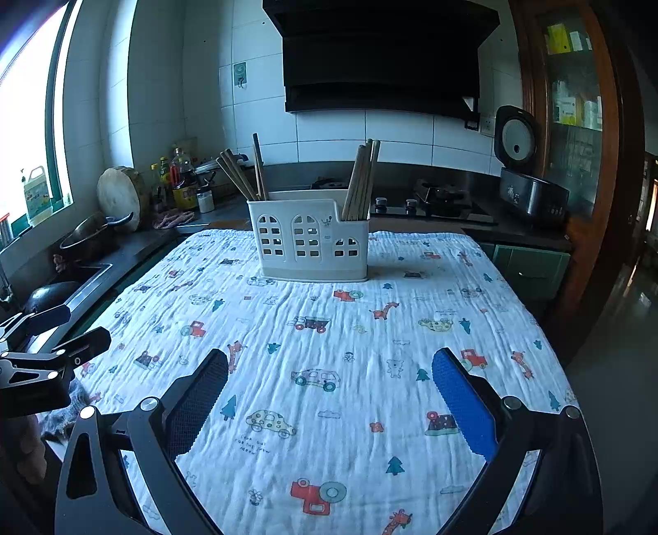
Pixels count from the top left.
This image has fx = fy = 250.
Which of the rice cooker at (527, 181) and the white plastic utensil caddy at (309, 241) is at the front, depth-wise? the white plastic utensil caddy
Could you estimate how far point (179, 278) is from the camera? 18.3 inches
From the camera, how far is point (267, 113)? 40.2 inches
Pick the nearer of point (458, 386) and point (419, 394). point (458, 386)
